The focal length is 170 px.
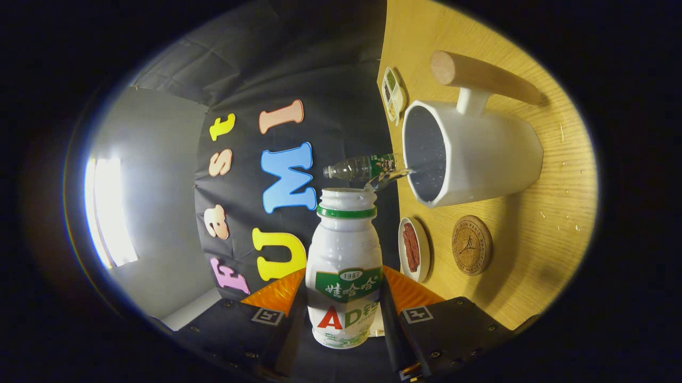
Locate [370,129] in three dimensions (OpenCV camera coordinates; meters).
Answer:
(0.098, -0.335, 0.682)

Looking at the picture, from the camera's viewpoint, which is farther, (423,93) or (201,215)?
(201,215)

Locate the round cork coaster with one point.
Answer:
(472,244)

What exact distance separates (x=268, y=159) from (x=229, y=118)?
463 mm

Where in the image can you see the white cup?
[469,154]

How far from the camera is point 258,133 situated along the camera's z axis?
0.736 metres

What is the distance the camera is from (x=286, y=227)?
0.729 metres

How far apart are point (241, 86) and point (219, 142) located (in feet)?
1.483

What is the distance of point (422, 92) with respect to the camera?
0.876ft

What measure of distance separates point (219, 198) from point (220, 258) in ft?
1.363

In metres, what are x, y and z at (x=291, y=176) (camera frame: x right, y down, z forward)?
(-0.241, -0.110, 0.724)

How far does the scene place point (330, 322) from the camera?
0.093m

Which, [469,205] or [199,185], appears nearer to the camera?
[469,205]

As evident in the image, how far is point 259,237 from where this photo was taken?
0.738 m

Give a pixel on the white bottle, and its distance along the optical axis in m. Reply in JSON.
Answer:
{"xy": [344, 266], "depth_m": 0.094}

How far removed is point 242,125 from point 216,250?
2.751 ft

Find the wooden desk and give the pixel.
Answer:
[533, 223]

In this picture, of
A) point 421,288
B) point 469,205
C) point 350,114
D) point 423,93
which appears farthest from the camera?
point 350,114

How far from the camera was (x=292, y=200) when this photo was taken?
72.4 cm

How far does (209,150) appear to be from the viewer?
0.772 metres

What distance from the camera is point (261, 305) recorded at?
0.071 meters
